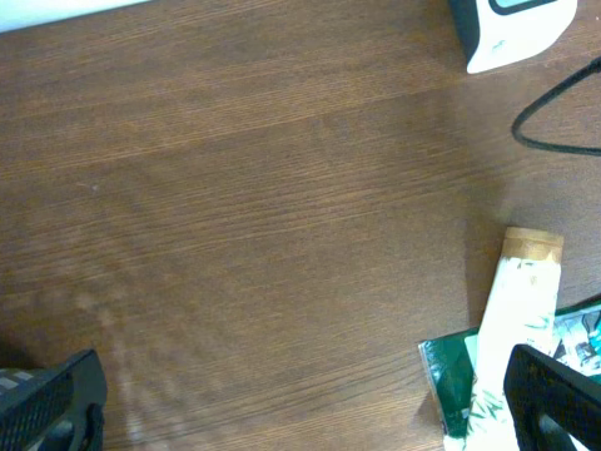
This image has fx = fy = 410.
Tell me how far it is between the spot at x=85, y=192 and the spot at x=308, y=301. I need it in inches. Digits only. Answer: 9.4
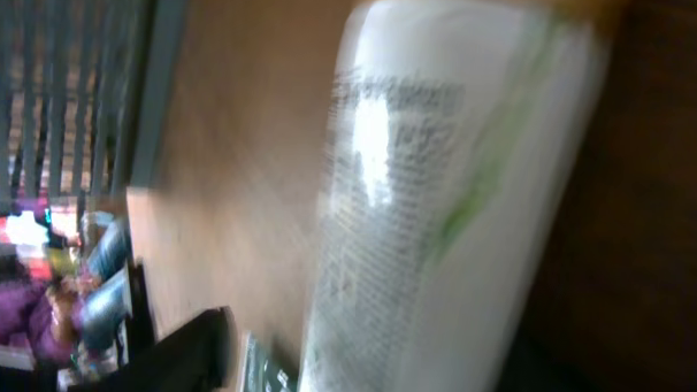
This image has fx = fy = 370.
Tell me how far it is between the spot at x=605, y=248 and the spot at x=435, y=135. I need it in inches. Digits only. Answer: 1.9
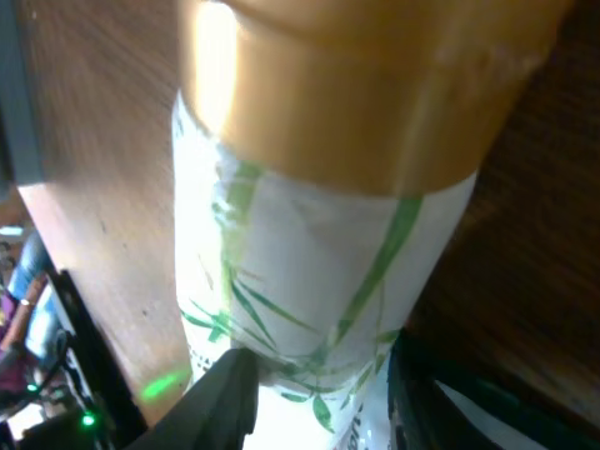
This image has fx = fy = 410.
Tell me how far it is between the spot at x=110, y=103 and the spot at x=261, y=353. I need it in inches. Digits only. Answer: 7.5
